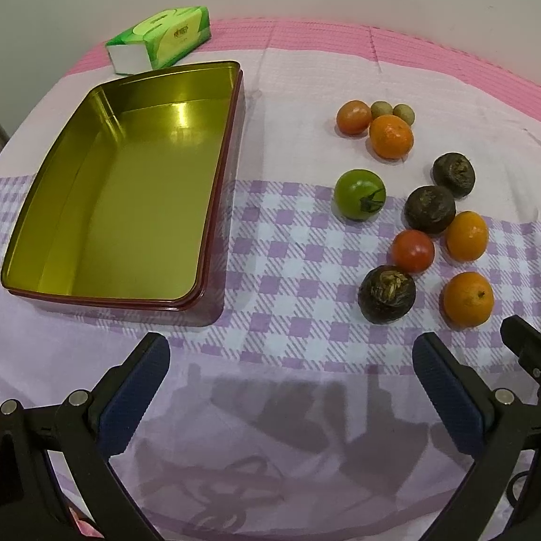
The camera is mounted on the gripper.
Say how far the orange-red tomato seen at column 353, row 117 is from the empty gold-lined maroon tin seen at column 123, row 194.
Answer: 21.7 cm.
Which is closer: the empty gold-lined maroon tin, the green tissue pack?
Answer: The empty gold-lined maroon tin.
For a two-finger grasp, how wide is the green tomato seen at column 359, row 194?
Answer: 3.8 cm.
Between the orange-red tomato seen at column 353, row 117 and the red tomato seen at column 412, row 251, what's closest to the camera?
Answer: The red tomato.
